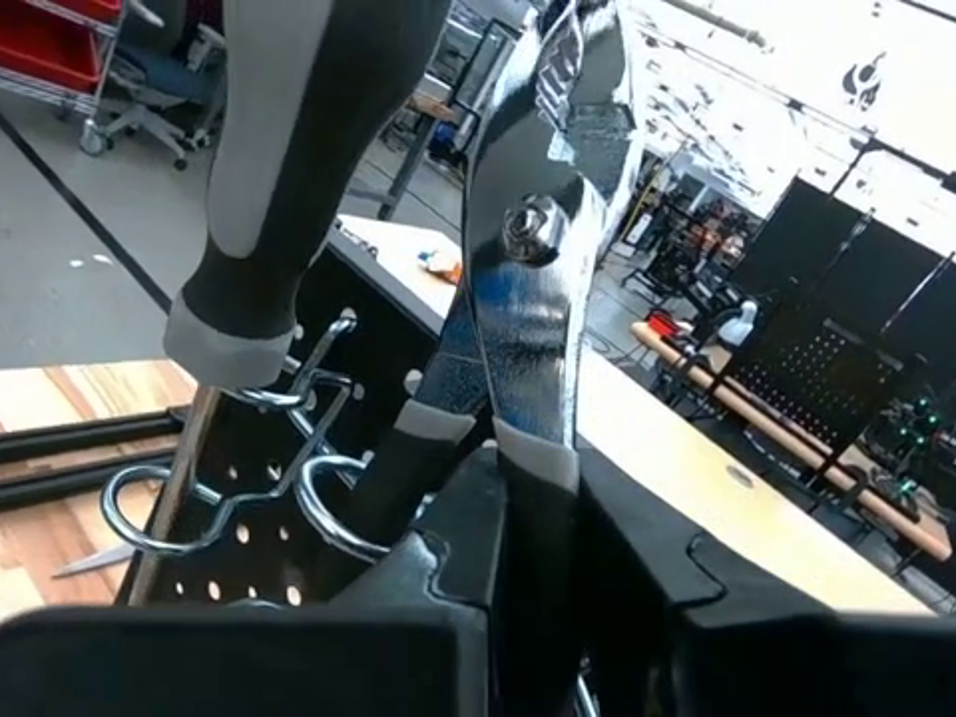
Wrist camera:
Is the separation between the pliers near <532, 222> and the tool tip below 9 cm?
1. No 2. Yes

2

